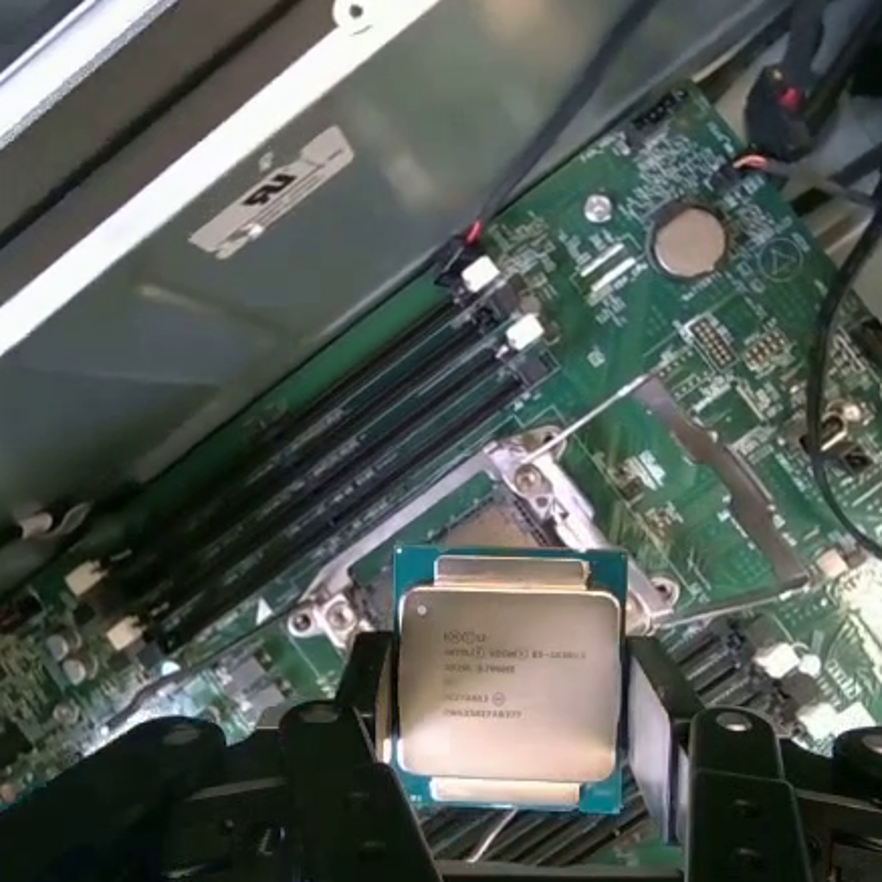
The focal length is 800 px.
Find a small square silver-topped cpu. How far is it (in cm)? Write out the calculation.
Location: (511, 644)
Edges: (400, 665), (620, 672)
Apparent size = sqrt((620 - 400)**2 + (672 - 665)**2) = 220 px
Real size ~ 3.8 cm
Distance = focal length * real size / apparent size = 800 * 3.8 / 220 = 13.8 cm
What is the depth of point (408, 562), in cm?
14.7
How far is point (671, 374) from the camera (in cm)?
23.8
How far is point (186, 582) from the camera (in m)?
0.251
